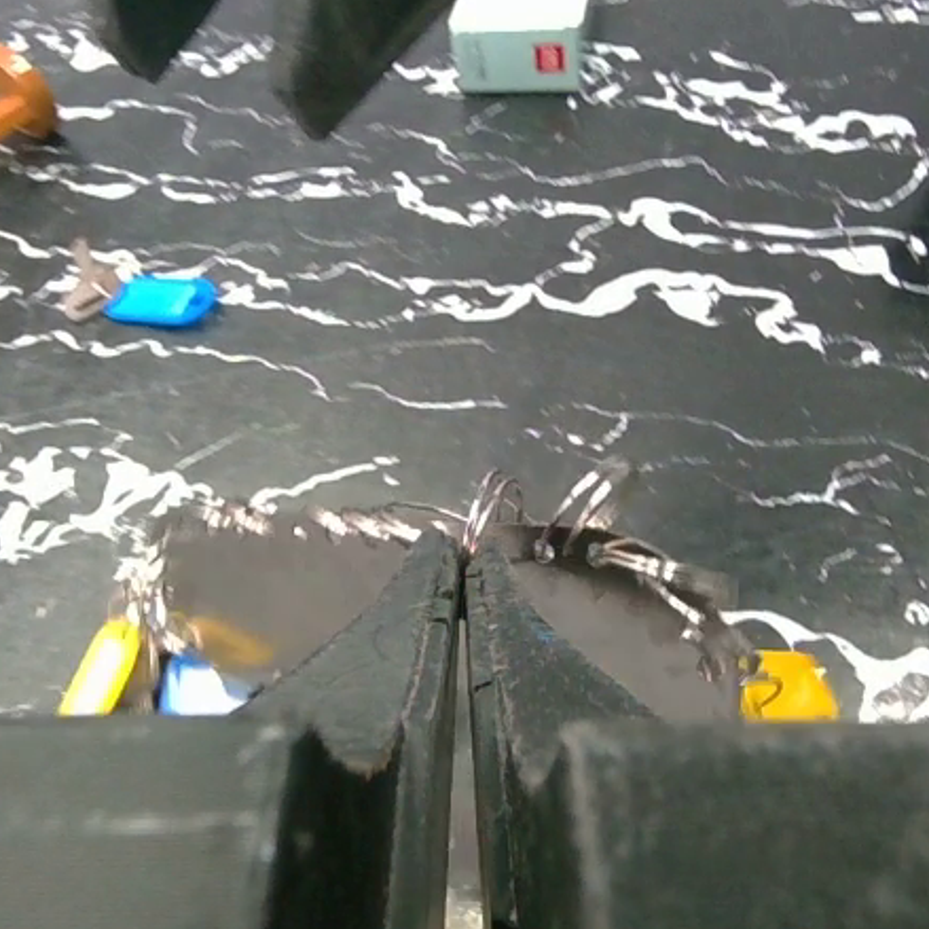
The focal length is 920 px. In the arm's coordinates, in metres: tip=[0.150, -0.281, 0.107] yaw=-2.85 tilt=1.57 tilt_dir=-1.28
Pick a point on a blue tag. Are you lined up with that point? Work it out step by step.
Blue tag: pixel (159, 299)
Spot straight below the gripper: (515, 768)
Error right in the image ≈ -0.128 m
Error up in the image ≈ 0.180 m
Image right, in the arm's axes = (cos(yaw), sin(yaw)) = (cos(-2.85), sin(-2.85)) = (-0.958, -0.287)
Image up, in the arm's axes = (-sin(yaw), cos(yaw)) = (0.287, -0.958)
Move = error right × image right + error up × image up = -0.128 × (-0.958, -0.287) + 0.180 × (0.287, -0.958) = (0.174, -0.136) m
Target = tip + move = (0.150, -0.281) + (0.174, -0.136) = (0.324, -0.417) m
Distance to move = √(0.174² + (-0.136)²) = 0.221 m
Lined up (within 0.02 m)? 0.221 ≥ 0.02, so no
